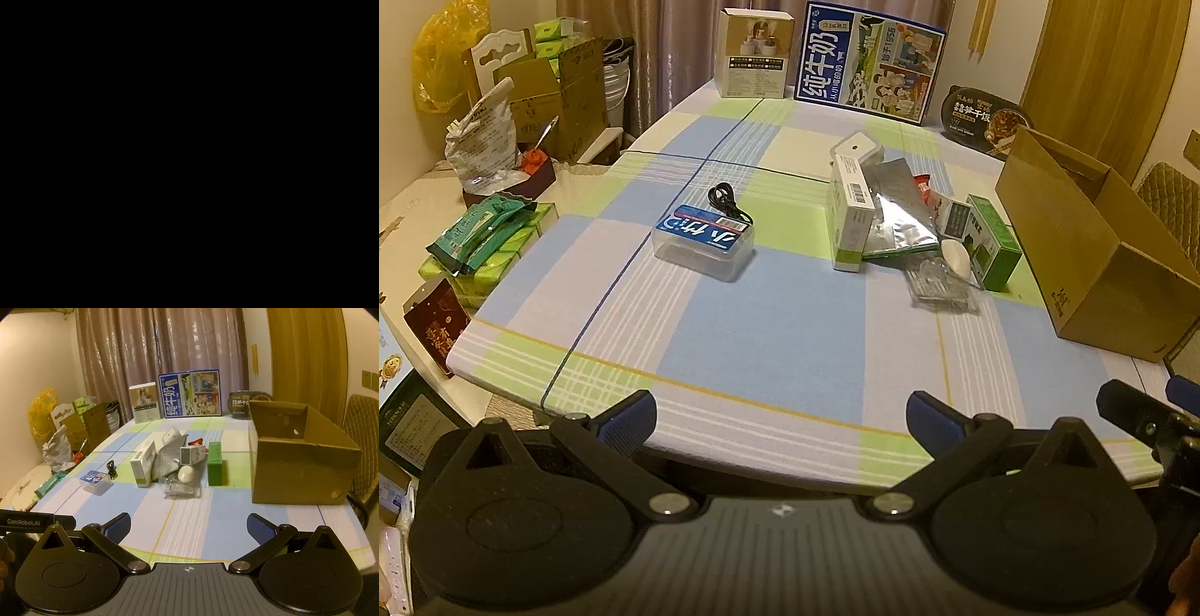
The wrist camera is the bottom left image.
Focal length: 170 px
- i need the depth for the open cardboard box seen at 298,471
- Looks like 25.9 centimetres.
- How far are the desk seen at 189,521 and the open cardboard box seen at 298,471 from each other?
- roughly 20.9 centimetres
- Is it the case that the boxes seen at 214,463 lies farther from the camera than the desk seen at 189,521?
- Yep.
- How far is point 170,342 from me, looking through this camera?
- Looks like 135.1 centimetres.
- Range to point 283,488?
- Roughly 28.5 centimetres from the viewpoint.
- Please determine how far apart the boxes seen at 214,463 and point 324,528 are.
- Estimated: 29.2 centimetres.
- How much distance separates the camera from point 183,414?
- Depth: 82.8 centimetres.
